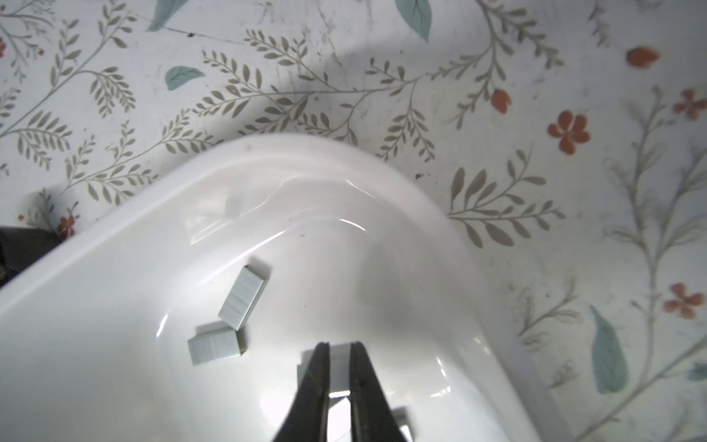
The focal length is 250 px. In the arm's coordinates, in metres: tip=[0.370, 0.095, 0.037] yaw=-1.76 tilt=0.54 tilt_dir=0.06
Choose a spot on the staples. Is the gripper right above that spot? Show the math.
Staples: pixel (241, 298)
Spot straight below the gripper: (345, 332)
Gap right in the picture ~ -0.050 m
Gap up in the picture ~ 0.014 m
Picture right, in the arm's axes = (cos(yaw), sin(yaw)) = (cos(-1.76), sin(-1.76)) = (-0.188, -0.982)
Picture up, in the arm's axes = (-sin(yaw), cos(yaw)) = (0.982, -0.188)
Move = gap right * picture right + gap up * picture up = -0.050 * (-0.188, -0.982) + 0.014 * (0.982, -0.188) = (0.023, 0.046) m
Target = tip + move = (0.370, 0.095) + (0.023, 0.046) = (0.393, 0.141) m
Distance to move = sqrt(0.023**2 + 0.046**2) = 0.051 m
Lined up (within 0.02 m)? 0.051 >= 0.02, so no
